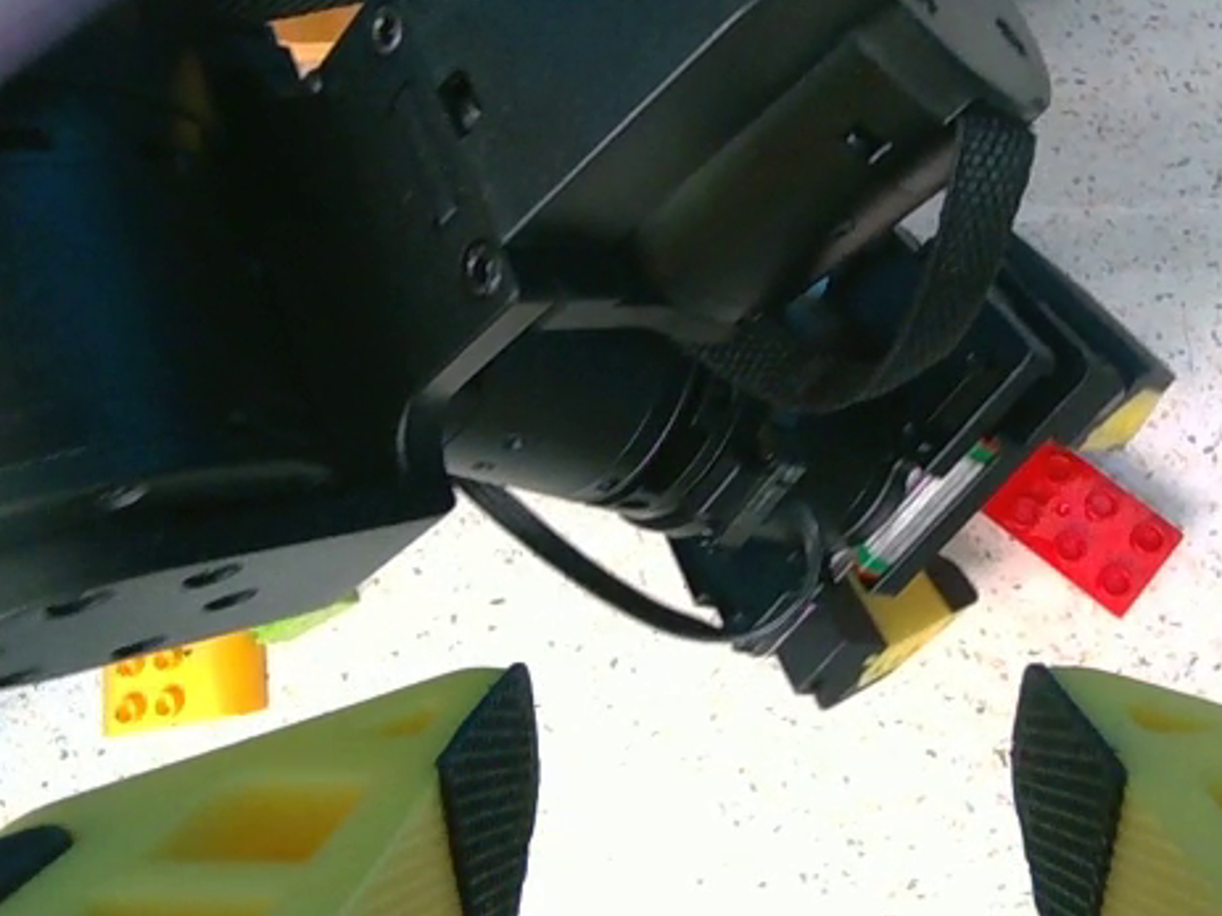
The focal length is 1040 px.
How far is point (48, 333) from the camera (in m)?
0.101
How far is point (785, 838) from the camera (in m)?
0.326
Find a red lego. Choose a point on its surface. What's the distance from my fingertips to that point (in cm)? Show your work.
Where the fingertips would meet: pixel (774, 719), depth ≈ 9.3 cm
Red lego: pixel (1057, 508), depth ≈ 31.0 cm
Forward = object depth - fingertip depth = 31.0 - 9.3 = 21.7 cm
Right of the fingertips ≈ 8.8 cm
Down from the fingertips ≈ 1.7 cm
Distance = sqrt(forward^2 + right^2 + down^2) = sqrt(21.7^2 + 8.8^2 + 1.7^2) = 23.5 cm
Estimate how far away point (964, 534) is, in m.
0.333
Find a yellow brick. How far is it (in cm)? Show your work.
Position in the image: (212, 679)
Edge pixels: (103, 701), (264, 669)
Size in pixels = sqrt((264 - 103)^2 + (701 - 669)^2) = 164 px
Real size ≈ 5.7 cm
Distance = focal length * real size / size in pixels = 1040 * 5.7 / 164 = 36.1 cm
